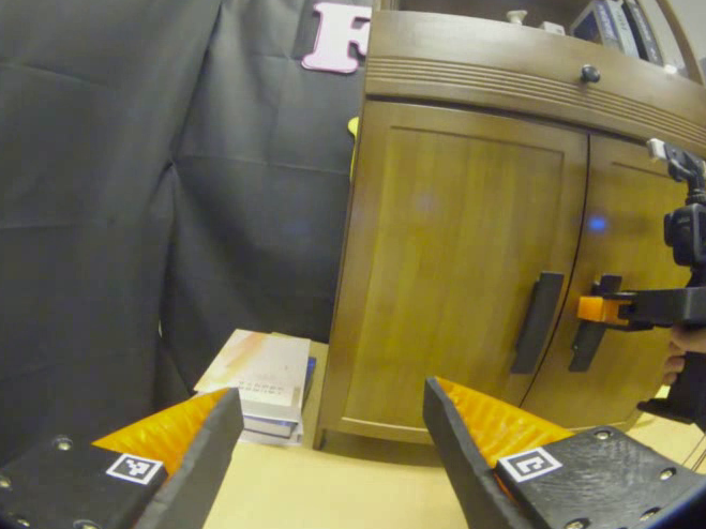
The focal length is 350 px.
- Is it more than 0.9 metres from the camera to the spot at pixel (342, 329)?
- Nope.
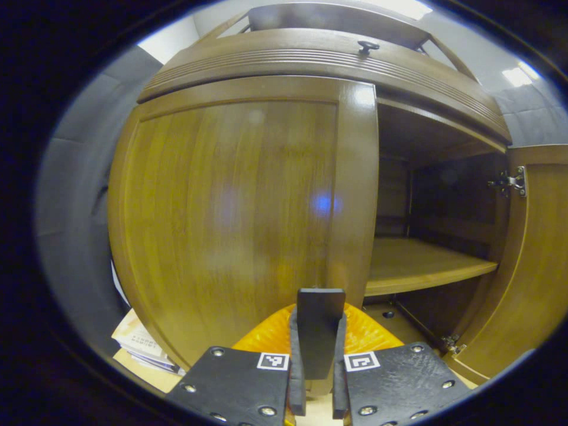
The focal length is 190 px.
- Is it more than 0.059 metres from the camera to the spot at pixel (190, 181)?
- Yep.
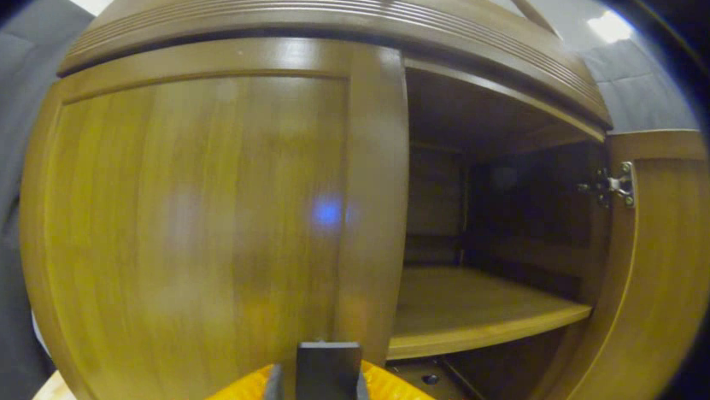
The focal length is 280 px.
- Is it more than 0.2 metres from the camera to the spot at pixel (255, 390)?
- Nope.
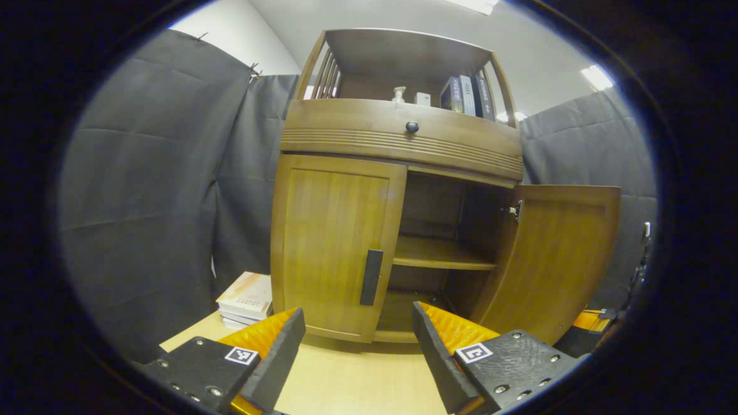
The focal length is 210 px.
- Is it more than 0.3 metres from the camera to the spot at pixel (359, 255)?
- Yep.
